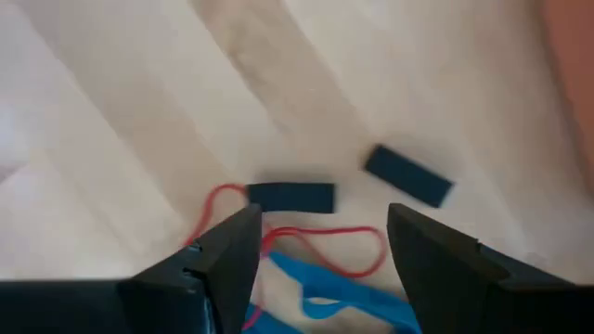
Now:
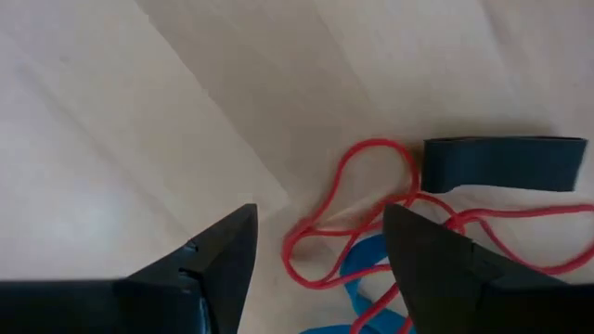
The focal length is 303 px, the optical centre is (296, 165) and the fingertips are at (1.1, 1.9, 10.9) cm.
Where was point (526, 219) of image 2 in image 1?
[329, 236]
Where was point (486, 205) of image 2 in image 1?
[295, 225]
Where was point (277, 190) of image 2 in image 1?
[175, 214]
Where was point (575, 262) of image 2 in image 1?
[370, 268]
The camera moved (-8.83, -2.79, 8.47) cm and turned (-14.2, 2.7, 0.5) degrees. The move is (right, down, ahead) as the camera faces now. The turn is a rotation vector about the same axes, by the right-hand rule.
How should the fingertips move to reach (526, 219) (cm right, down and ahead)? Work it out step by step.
Match in image 1: (329, 236)
Lens distortion: small
Without the rotation = (329, 236) rotated by (14.2, -2.7, -0.5) degrees = (314, 159)
Shift in x = 314 - 526 = -212 px
Pixels from centre = 314 - 296 = 18 px
Depth = (focal length * move right - pixels from centre * move ahead) / shift = (303 * (-8.83) - 18 * 8.47) / (-212) = (-2675.49 - 152.46) / (-212) = -2827.95 / (-212) = 13.3 cm
Right of the camera = (x - centre x) * depth / focal length = (526 - 296) * 13.3 / 303 = 10.1 cm
Down from the camera = (y - centre y) * depth / focal length = (219 - 165) * 13.3 / 303 = 2.4 cm
From the fingertips = (right, down, depth) - fingertips = (10.1, 2.4, 13.3) - (1.1, 1.9, 10.9) = (9.0, 0.5, 2.4) cm
If I closed now, would that point be between the fingertips? no
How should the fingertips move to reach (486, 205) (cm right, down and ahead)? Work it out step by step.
Match in image 1: (295, 225)
Lens distortion: small
Without the rotation = (295, 225) rotated by (14.2, -2.7, -0.5) degrees = (281, 149)
Shift in x = 281 - 486 = -205 px
Pixels from centre = 281 - 296 = -15 px
Depth = (focal length * move right - pixels from centre * move ahead) / shift = (303 * (-8.83) - (-15) * 8.47) / (-205) = (-2675.49 - (-127.05)) / (-205) = -2548.44 / (-205) = 12.4 cm
Right of the camera = (x - centre x) * depth / focal length = (486 - 296) * 12.4 / 303 = 7.8 cm
Down from the camera = (y - centre y) * depth / focal length = (205 - 165) * 12.4 / 303 = 1.6 cm
From the fingertips = (right, down, depth) - fingertips = (7.8, 1.6, 12.4) - (1.1, 1.9, 10.9) = (6.7, -0.3, 1.5) cm
If I closed now, would that point be between the fingertips? no
